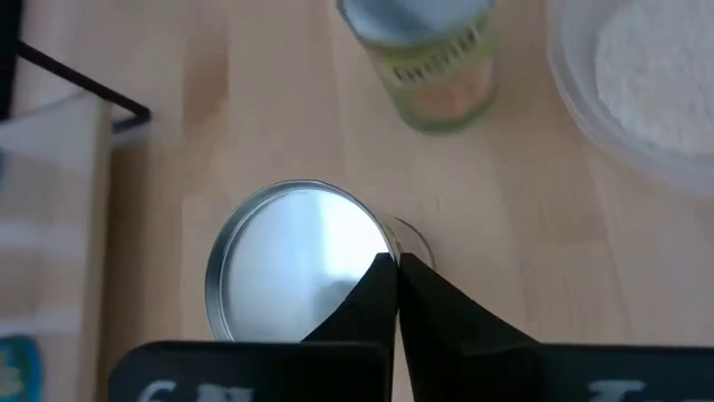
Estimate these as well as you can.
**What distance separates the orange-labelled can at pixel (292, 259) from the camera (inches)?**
5.0

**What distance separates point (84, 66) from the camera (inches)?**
14.5

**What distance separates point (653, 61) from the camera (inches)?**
7.2

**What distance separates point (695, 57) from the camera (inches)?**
6.9

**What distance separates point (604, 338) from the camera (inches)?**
7.0

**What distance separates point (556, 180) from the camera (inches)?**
7.9

